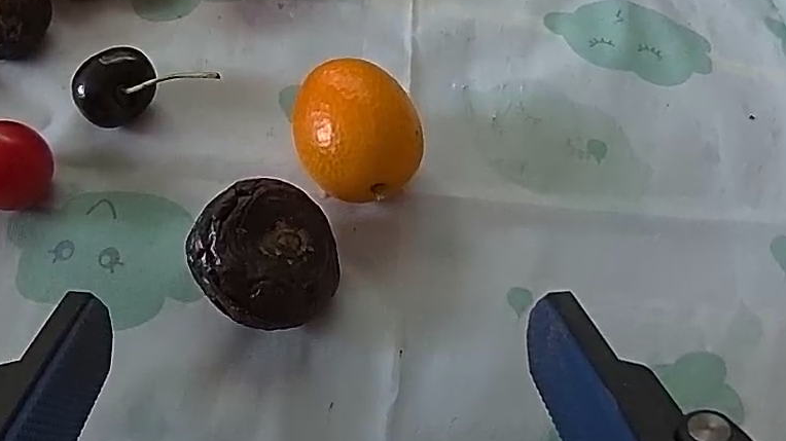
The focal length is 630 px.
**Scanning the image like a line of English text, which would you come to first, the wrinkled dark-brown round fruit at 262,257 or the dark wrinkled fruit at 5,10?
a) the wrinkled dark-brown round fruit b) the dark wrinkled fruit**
b

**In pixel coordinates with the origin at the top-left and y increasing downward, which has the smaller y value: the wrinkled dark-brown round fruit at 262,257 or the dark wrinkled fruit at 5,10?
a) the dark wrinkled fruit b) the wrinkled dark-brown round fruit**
a

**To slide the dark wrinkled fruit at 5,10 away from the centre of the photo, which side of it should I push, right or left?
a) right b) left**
a

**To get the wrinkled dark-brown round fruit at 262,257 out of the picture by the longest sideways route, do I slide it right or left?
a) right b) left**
a

